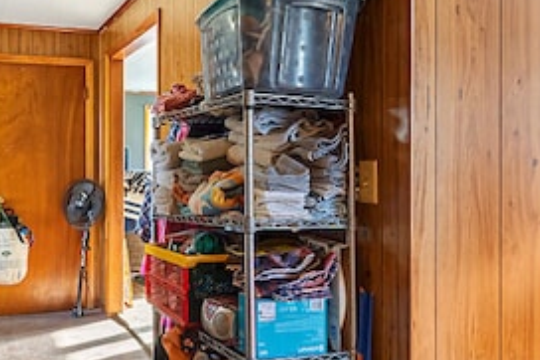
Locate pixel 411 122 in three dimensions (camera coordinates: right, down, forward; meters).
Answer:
(0.39, -0.16, 1.83)

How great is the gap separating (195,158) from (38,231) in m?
3.68

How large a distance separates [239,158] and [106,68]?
12.1 ft

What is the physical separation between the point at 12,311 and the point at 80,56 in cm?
236

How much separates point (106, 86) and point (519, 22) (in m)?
3.84

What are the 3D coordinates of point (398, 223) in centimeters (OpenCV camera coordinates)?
(36, 13, 186)

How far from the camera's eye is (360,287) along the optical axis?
78.0 inches

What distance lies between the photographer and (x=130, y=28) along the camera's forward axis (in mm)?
4553

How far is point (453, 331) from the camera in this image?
74.7 inches

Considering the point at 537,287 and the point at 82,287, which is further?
the point at 82,287

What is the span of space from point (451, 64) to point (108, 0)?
3247mm

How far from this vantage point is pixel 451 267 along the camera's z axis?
6.24 feet

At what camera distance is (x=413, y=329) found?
182cm

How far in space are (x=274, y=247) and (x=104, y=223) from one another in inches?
145

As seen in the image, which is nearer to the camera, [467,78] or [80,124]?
[467,78]

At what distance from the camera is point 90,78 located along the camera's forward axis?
5388 mm

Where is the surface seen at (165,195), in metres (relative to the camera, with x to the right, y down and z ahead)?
(-0.39, 0.06, 2.23)

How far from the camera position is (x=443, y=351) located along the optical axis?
1874 mm

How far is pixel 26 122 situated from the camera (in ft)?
17.0

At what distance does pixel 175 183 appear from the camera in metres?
2.18

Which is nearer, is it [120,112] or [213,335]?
[213,335]
